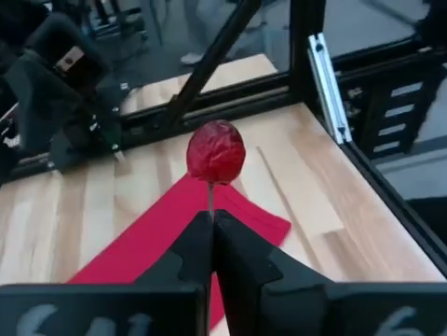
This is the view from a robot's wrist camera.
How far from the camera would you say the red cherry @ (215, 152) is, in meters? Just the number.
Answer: 0.103
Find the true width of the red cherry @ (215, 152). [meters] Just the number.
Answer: 0.020
